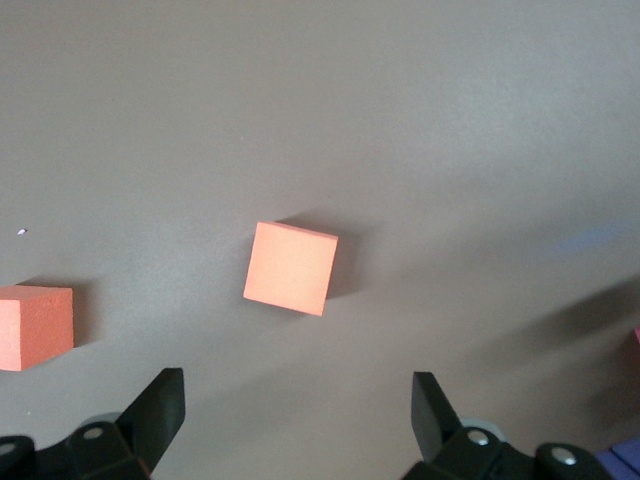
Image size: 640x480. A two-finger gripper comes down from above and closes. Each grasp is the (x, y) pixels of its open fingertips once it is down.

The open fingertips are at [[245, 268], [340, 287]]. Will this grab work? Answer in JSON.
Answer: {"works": true}

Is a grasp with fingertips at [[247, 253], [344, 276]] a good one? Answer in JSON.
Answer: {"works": true}

